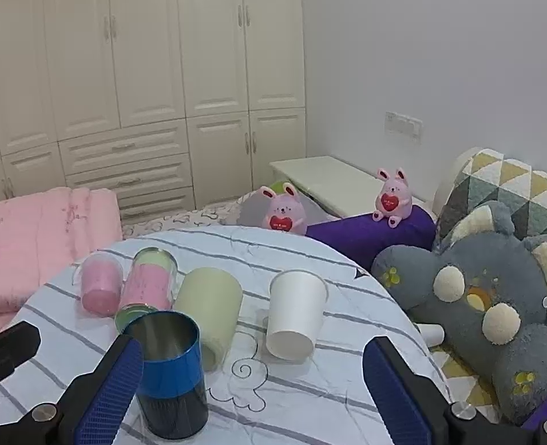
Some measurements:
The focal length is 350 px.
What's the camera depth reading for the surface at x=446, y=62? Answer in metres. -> 1.13 m
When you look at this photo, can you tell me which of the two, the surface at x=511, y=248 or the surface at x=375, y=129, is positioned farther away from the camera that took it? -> the surface at x=375, y=129
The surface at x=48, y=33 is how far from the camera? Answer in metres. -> 1.49 m
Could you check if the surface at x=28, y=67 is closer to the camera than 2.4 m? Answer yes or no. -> yes
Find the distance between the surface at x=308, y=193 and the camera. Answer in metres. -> 1.58 m
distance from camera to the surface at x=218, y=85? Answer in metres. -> 2.01 m
